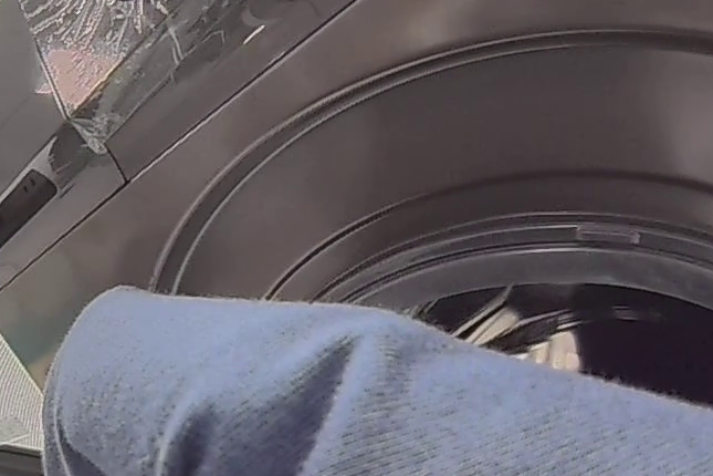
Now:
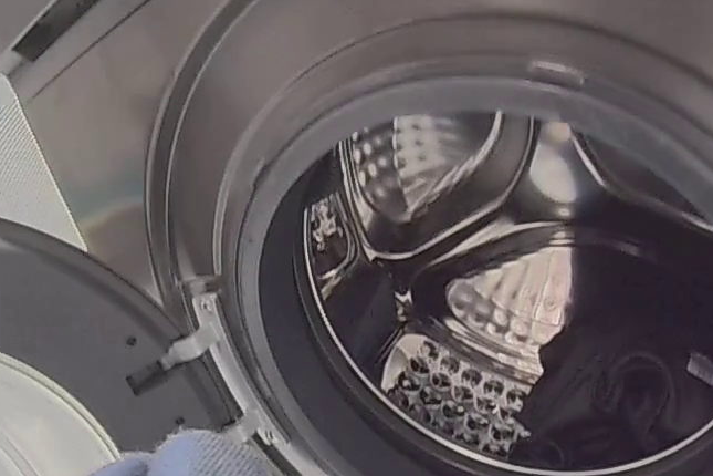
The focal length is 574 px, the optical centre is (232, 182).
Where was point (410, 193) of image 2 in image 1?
hidden
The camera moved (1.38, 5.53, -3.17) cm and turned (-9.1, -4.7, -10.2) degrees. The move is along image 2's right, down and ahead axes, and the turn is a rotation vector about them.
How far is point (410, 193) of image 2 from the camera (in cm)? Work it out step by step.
In image 1: hidden, so can't triangulate
Depth ≈ 59.9 cm
